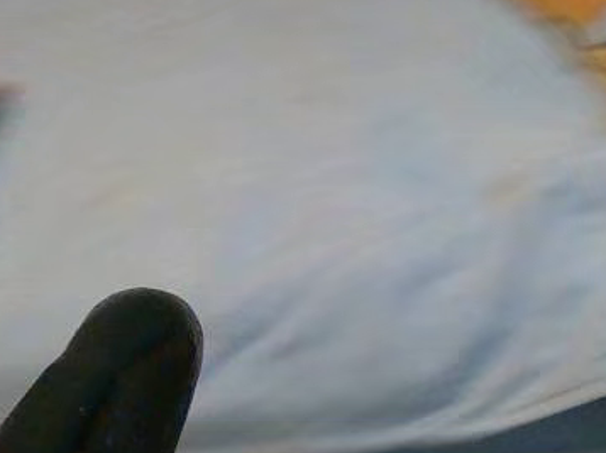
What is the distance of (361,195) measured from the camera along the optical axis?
45.4cm

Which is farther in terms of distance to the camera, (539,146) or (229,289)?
(539,146)

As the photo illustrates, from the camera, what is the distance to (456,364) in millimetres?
364

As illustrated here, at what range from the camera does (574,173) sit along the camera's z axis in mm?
461

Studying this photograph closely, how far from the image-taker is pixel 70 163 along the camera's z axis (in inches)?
19.84

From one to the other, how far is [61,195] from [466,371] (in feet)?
0.94

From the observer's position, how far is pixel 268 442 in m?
0.36

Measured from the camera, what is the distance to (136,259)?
0.41m

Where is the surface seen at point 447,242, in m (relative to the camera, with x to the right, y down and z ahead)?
(0.088, 0.010, 0.413)

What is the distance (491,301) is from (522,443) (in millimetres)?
82

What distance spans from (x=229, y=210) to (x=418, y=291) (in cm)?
13.5

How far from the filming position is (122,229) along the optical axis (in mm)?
437

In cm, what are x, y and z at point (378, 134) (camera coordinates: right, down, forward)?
(5.7, -6.9, 52.2)

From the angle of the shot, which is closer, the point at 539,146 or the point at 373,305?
the point at 373,305

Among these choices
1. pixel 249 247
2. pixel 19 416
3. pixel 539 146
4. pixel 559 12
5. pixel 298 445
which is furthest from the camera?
pixel 559 12

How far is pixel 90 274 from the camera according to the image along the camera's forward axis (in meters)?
0.41

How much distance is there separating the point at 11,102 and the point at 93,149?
122mm

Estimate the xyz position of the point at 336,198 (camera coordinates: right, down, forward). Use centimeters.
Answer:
(2.2, -1.8, 45.1)

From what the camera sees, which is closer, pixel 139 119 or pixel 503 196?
pixel 503 196

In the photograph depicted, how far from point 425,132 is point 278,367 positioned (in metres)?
0.24

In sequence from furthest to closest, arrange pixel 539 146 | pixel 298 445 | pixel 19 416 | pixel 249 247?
pixel 539 146 → pixel 249 247 → pixel 298 445 → pixel 19 416

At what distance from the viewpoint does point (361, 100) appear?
572 millimetres
